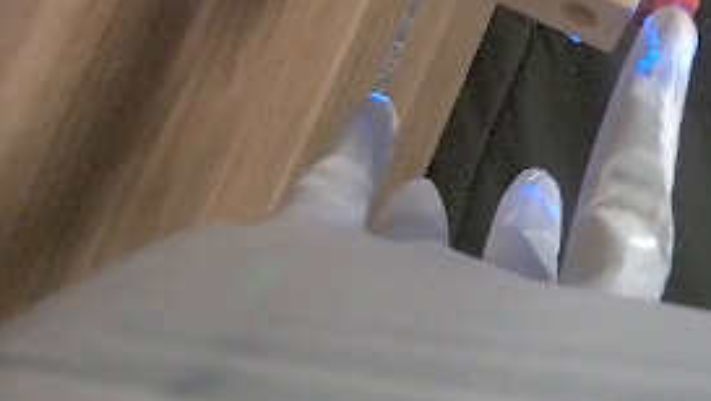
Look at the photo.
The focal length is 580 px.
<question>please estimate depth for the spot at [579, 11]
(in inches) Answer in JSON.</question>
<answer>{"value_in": 6.3}</answer>
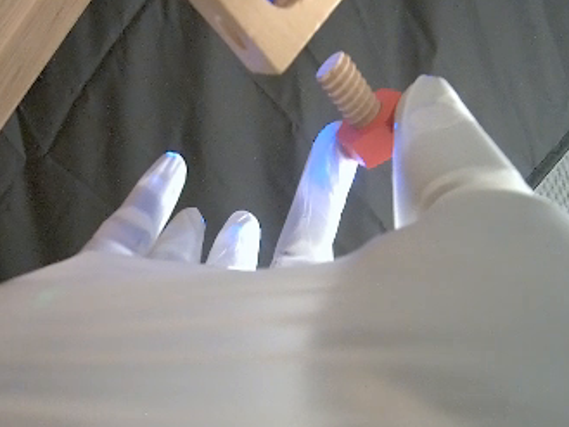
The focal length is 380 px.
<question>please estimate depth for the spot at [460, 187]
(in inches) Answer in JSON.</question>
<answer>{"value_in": 3.3}</answer>
